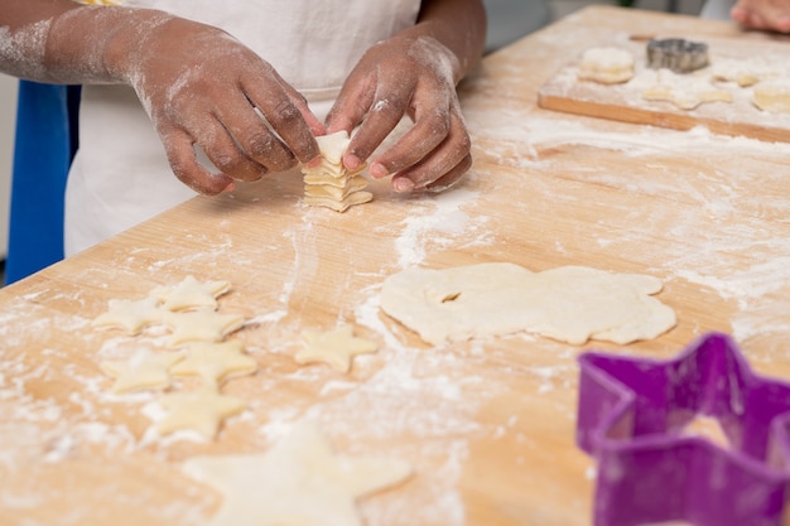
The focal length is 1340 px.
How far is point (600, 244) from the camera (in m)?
0.919
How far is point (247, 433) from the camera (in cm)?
73.2
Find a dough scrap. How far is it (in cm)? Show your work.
Location: (525, 303)
Edges: (381, 298), (674, 313)
Size in the image = √((674 - 381)² + (313 - 298)²) = 293 px
True size ≈ 18.2 cm
Depth = focal length × true size / size in the image = 1340 × 18.2 / 293 = 83.2 cm
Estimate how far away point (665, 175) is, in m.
1.033
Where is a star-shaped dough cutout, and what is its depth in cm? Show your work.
Location: (197, 410)
Edges: (157, 423), (244, 404)
Size in the image = √((244 - 157)² + (423 - 404)²) = 89 px
True size ≈ 4.9 cm
Depth = focal length × true size / size in the image = 1340 × 4.9 / 89 = 73.8 cm
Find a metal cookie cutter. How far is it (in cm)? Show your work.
Location: (677, 54)
Edges: (648, 53), (707, 57)
Size in the image = √((707 - 648)² + (57 - 53)²) = 59 px
True size ≈ 5.5 cm
Depth = focal length × true size / size in the image = 1340 × 5.5 / 59 = 124.9 cm
